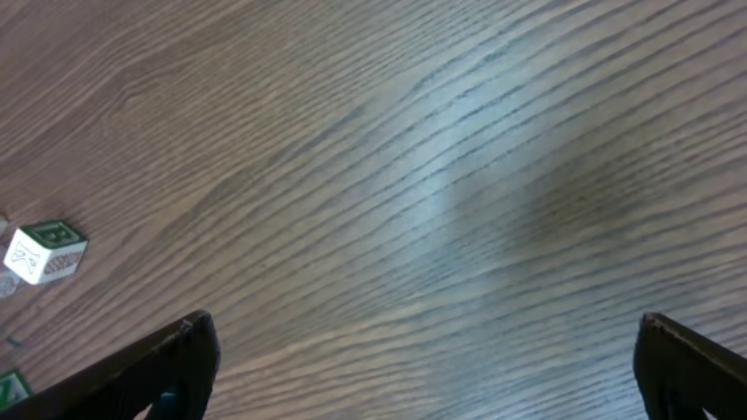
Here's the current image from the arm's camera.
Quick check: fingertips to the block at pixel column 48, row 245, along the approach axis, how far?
17.4cm
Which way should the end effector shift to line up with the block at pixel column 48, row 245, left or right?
left
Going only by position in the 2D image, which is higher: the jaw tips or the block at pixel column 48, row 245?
the block at pixel column 48, row 245
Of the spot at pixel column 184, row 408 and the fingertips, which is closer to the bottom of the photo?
the spot at pixel column 184, row 408
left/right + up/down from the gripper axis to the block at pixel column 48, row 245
25.8cm to the left and 9.3cm down
